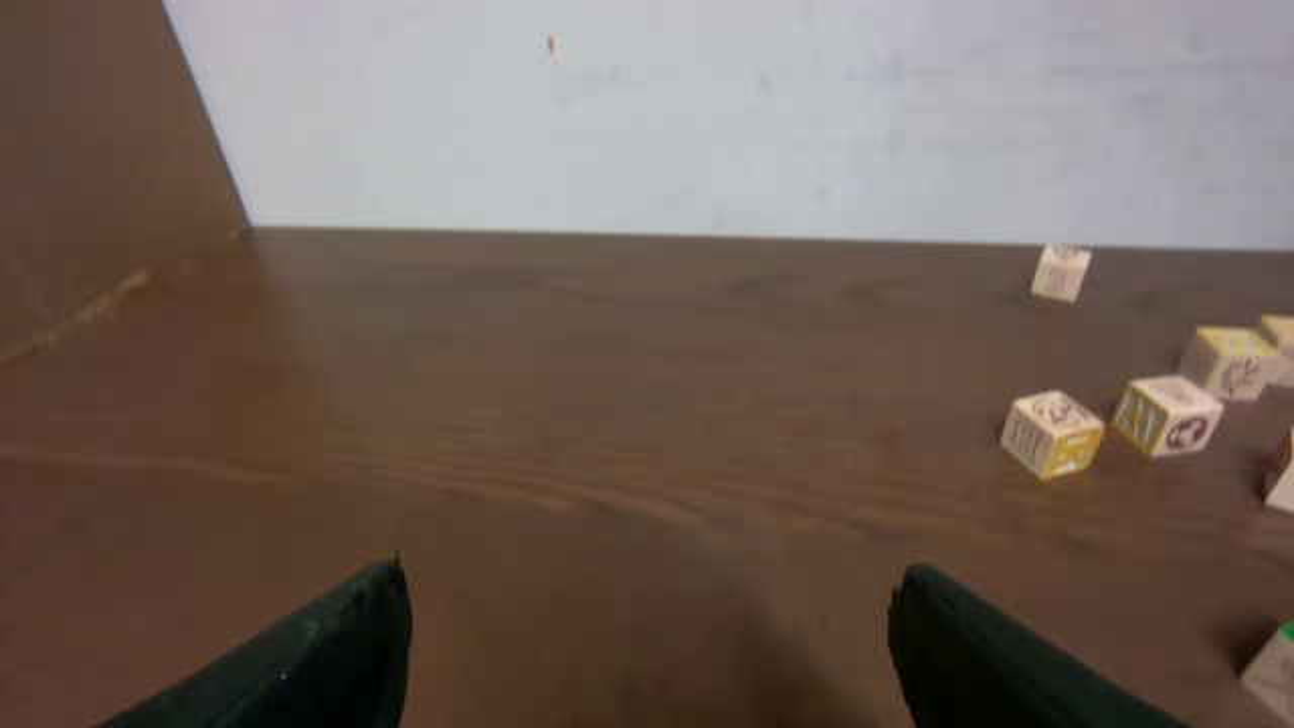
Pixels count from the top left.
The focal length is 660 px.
Would turning the camera to the right make the pale cube at x=1165, y=413 drift toward the edge of the frame?
Answer: no
If the photo were flipped vertically, which side would the pale cube at x=1165, y=413 be on, left or right?
Answer: right
